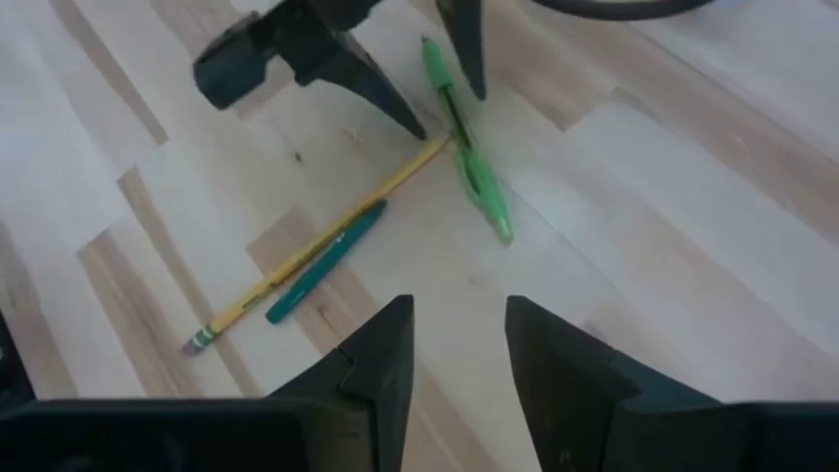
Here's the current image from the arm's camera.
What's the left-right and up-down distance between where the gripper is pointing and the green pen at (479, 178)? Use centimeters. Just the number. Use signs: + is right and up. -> [2.1, 0.4]
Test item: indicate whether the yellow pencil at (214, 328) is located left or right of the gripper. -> left
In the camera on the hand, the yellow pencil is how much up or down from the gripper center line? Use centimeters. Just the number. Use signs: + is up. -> -7.2
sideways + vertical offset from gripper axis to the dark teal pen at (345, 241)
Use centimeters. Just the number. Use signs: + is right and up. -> [-5.2, -2.8]
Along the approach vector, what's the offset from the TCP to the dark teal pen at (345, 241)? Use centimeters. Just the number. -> 12.2
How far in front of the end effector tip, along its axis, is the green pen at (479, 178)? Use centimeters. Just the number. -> 13.5
